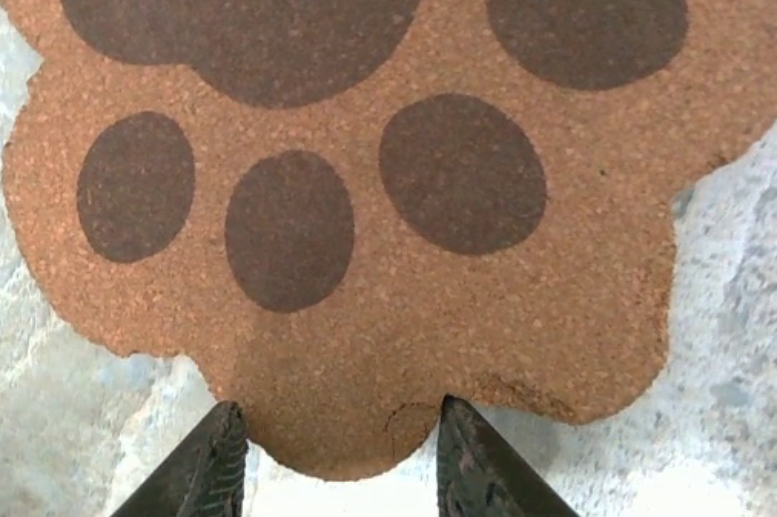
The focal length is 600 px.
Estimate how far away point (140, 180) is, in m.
0.094
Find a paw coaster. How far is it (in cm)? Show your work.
Location: (338, 151)
Endpoints: (5, 161), (725, 161)
Span in pixels = 725 - 5 = 720 px
True span ≈ 10.7 cm
Depth = focal length * true span / span in pixels = 600 * 10.7 / 720 = 8.9 cm
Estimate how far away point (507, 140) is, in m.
0.082
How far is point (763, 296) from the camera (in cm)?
8.4
